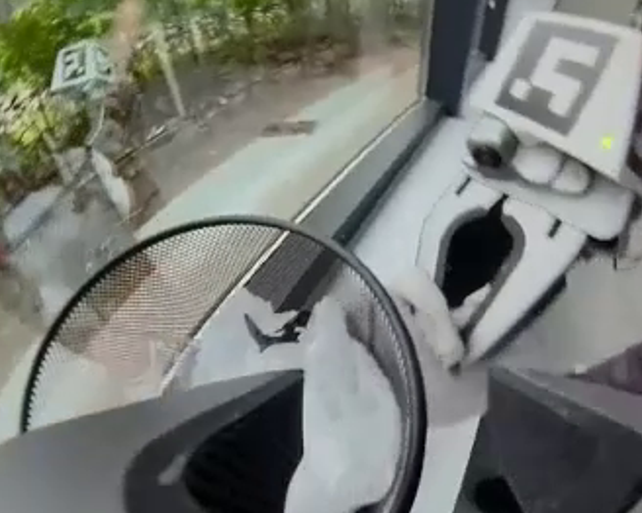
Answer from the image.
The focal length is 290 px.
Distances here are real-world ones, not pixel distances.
1. For the log: distance between pixel x=552, y=188 and pixel x=605, y=16?
58.6 in.
2. does the camera sit more than 17 in from pixel x=605, y=16
(yes/no)
Yes.
3. Which is the more distant of pixel x=549, y=206 and pixel x=451, y=239?
Pixel x=451, y=239.
